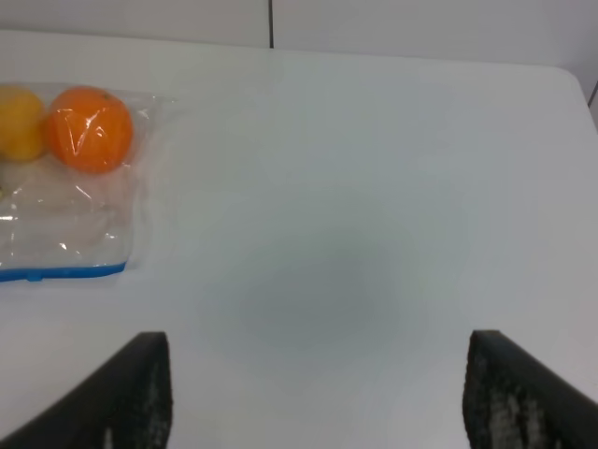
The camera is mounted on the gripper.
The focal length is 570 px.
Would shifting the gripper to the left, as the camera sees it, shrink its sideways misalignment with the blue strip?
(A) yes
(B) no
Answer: A
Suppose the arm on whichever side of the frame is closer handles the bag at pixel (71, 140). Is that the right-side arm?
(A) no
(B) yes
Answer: A
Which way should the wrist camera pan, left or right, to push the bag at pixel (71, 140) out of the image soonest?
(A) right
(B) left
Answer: A
